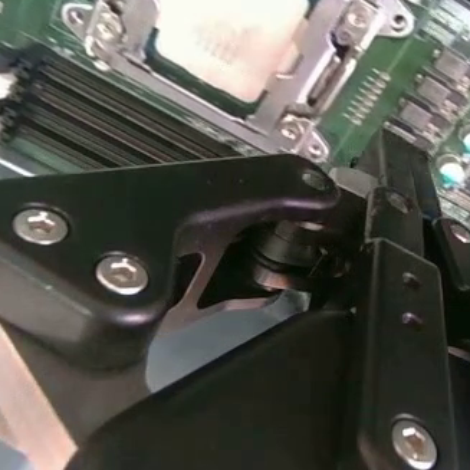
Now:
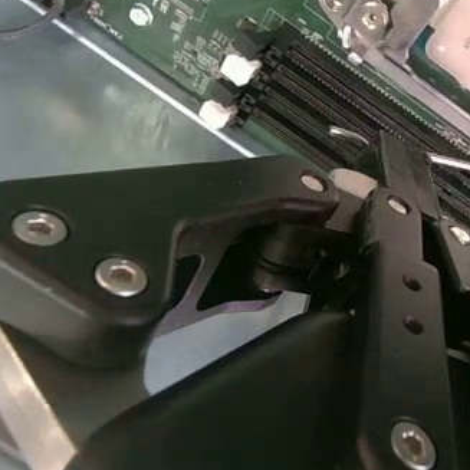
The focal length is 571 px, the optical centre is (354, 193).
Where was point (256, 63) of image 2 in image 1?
[10, 77]
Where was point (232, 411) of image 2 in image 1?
on the gripper
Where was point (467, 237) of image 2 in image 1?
on the gripper
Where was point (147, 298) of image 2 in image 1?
on the gripper
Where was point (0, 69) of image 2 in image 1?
out of view
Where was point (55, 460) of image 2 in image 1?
on the gripper
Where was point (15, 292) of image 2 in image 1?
on the gripper
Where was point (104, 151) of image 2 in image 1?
out of view
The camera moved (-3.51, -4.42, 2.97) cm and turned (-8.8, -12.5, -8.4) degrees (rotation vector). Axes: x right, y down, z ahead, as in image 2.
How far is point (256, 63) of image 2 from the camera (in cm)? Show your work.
In image 1: (10, 77)
Lens distortion: small
Corrected for the turn = (10, 77) rotated by (8.8, 12.5, 8.4) degrees = (175, -41)
Shift in y = -41 - 63 = -104 px
Pixels from centre = -41 - 193 = -234 px
Depth = (focal length * move down - pixels from centre * move ahead) / shift = (571 * (-4.42) - (-234) * 2.97) / (-104) = (-2523.82 - (-694.98)) / (-104) = -1828.84 / (-104) = 17.6 cm
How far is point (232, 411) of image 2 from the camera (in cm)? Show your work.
In image 1: it moves with the camera, so can't triangulate
Depth ~ 6.5 cm
